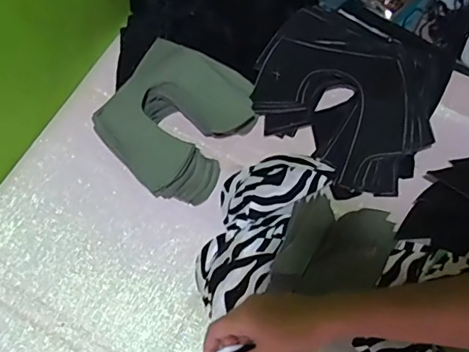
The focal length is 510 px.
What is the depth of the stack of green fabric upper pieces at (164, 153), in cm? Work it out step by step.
Edges: (216, 60), (140, 183)
Physical size ≈ 16.8 cm
Apparent size = √((216 - 140)² + (183 - 60)²) = 145 px
Distance = focal length · physical size / apparent size = 510 · 16.8 / 145 = 59.1 cm
